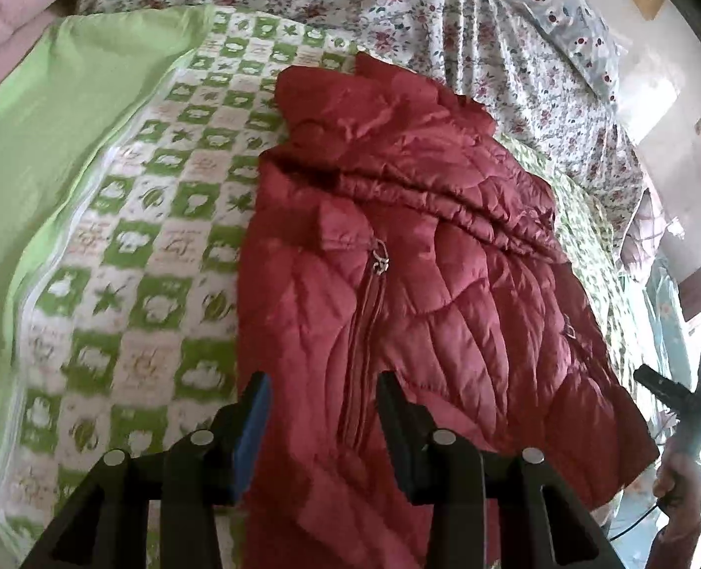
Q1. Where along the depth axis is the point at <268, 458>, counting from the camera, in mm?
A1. 117 mm

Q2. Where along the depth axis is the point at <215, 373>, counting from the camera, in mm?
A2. 179 mm

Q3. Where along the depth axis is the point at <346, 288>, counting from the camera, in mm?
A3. 215 mm

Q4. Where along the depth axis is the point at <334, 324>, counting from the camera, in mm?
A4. 193 mm

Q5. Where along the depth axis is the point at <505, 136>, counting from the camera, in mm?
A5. 553 mm

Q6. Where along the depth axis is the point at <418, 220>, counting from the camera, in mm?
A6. 277 mm

